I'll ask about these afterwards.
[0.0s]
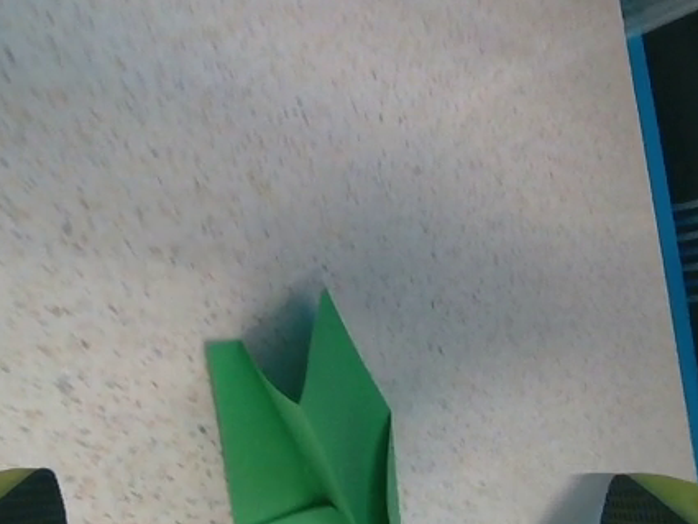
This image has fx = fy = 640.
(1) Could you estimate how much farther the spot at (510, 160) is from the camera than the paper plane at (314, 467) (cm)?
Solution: 20.3
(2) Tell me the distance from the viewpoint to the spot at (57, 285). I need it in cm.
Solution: 28.3
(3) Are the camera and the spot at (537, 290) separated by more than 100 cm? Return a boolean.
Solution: false
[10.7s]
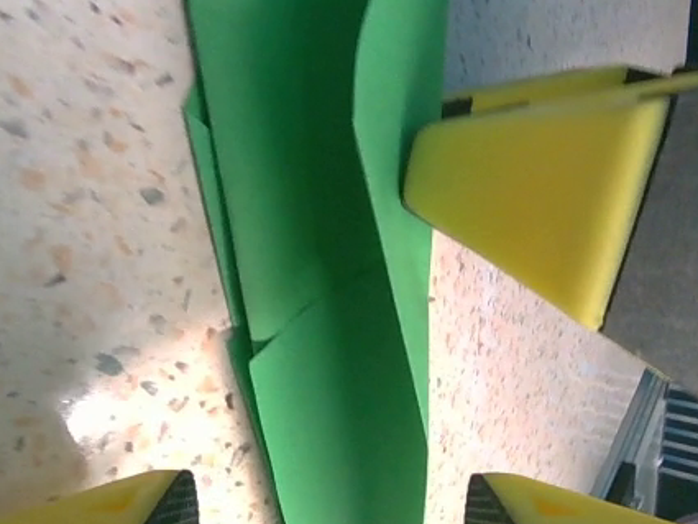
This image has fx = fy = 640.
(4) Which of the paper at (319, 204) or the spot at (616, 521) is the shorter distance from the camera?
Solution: spot at (616, 521)
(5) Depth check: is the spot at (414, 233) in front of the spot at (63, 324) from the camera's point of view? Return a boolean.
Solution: false
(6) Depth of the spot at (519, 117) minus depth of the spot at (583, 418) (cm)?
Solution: -27.5
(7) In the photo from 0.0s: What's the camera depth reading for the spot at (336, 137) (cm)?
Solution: 41.8
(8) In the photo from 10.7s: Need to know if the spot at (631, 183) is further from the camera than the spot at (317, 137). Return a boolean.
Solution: false
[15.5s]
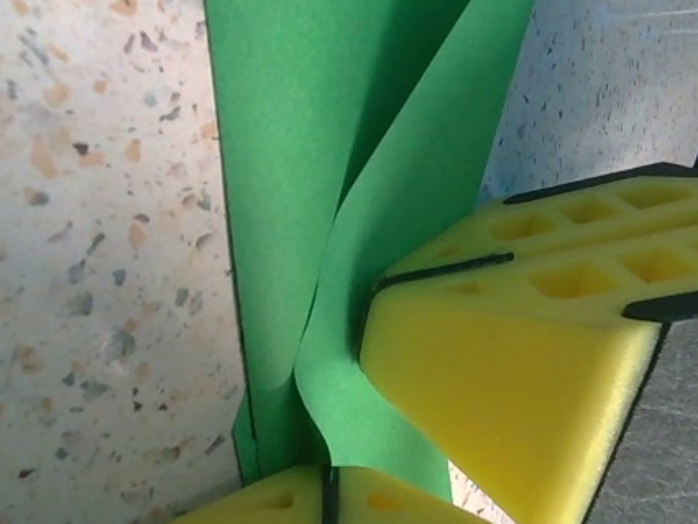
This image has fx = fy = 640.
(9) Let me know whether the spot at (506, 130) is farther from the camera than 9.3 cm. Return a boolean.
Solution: true
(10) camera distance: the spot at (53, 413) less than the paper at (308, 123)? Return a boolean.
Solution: true
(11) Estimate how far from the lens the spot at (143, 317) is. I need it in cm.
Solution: 6.8
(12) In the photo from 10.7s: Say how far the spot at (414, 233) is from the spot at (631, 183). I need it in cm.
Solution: 4.1
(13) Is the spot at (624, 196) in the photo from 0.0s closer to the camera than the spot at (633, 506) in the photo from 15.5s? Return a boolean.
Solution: false
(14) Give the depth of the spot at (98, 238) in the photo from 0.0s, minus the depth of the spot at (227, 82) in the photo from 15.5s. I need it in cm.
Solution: 22.8
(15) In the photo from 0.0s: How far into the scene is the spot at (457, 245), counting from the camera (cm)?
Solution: 48.2
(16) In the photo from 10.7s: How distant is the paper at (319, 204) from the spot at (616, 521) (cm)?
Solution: 7.7
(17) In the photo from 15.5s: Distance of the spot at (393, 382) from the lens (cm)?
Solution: 9.5
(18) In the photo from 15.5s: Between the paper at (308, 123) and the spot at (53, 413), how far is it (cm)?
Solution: 4.6
